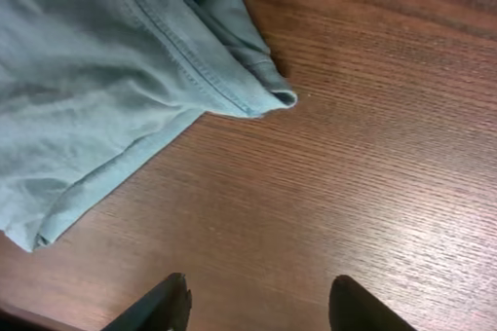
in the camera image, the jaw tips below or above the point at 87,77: below
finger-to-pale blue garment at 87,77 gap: 0.167 m
